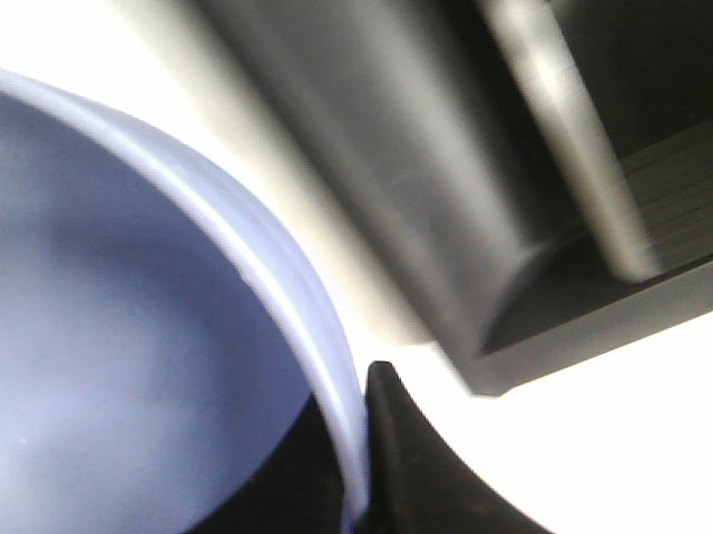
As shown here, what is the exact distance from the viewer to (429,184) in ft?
1.08

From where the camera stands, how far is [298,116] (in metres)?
0.28

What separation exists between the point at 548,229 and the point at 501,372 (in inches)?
3.76

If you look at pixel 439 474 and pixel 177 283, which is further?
pixel 177 283

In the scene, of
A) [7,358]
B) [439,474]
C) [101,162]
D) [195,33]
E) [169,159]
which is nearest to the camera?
[439,474]

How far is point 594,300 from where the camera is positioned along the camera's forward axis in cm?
31.1

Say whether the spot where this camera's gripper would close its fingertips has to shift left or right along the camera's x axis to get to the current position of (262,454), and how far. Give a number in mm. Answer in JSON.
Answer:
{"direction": "left", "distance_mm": 26}

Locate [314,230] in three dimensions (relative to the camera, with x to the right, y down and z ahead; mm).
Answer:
(-33, -18, 392)

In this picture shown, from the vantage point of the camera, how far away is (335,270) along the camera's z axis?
410 millimetres

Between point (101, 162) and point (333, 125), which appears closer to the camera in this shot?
point (101, 162)

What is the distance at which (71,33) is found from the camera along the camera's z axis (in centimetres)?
31.8

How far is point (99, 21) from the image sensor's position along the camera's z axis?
1.036 ft

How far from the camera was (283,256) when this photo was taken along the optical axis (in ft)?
0.36

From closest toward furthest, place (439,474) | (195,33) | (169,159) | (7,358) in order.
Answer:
1. (439,474)
2. (169,159)
3. (7,358)
4. (195,33)

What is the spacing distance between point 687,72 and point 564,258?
5.06 inches

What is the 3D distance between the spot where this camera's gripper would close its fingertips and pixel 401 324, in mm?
324

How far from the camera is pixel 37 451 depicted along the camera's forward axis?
15.2 centimetres

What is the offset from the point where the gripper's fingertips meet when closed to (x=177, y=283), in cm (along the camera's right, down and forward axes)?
(-4.9, -2.4, 2.7)

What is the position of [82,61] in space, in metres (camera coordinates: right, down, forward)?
(-0.164, -0.115, 0.326)

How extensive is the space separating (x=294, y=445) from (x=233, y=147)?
0.994ft

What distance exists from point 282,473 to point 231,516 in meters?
0.01

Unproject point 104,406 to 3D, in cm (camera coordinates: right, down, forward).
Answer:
(-7.2, 4.2, 15.3)

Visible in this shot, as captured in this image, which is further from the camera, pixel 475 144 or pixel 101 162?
pixel 475 144

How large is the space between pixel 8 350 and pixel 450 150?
0.818 ft

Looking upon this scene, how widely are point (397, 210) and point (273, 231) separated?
0.682 ft

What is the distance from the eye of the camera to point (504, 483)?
0.54 metres

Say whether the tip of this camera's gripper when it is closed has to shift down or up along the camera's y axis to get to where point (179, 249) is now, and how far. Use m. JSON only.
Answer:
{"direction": "up", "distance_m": 0.033}
